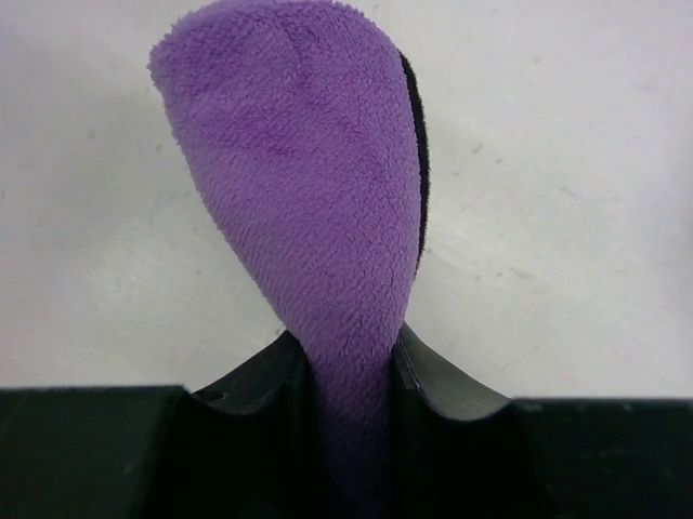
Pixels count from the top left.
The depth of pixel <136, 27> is 9.2 inches.
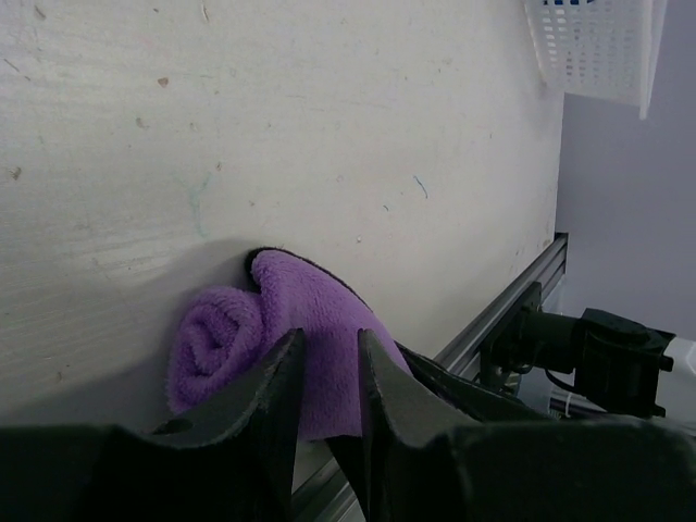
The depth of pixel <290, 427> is 4.7 inches.
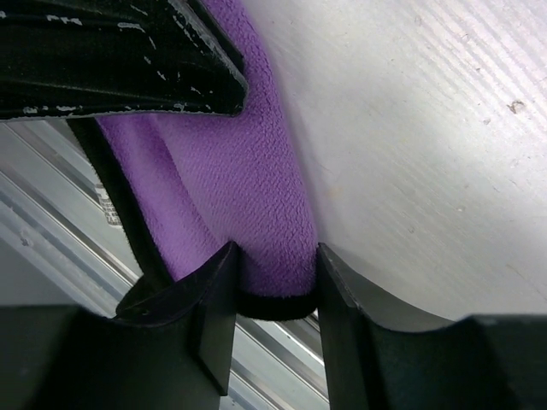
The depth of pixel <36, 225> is 7.6 inches.
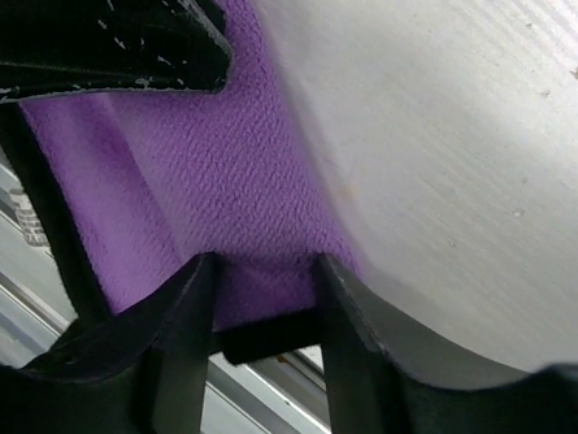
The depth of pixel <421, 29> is 5.4 inches.
